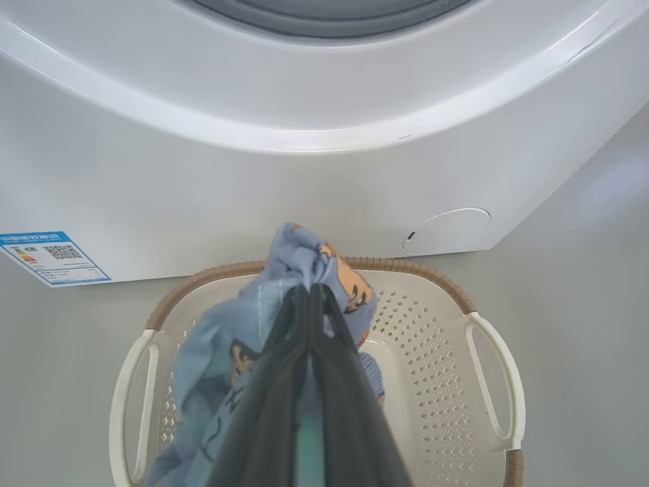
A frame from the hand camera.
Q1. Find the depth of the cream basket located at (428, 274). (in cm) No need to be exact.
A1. 31 cm

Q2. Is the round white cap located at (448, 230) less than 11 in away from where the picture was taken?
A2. Nope

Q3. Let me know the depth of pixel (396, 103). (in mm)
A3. 250 mm

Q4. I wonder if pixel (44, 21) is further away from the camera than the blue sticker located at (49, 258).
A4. Nope

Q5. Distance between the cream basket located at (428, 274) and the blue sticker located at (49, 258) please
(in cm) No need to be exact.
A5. 37 cm

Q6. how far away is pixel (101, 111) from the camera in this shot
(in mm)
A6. 192 mm

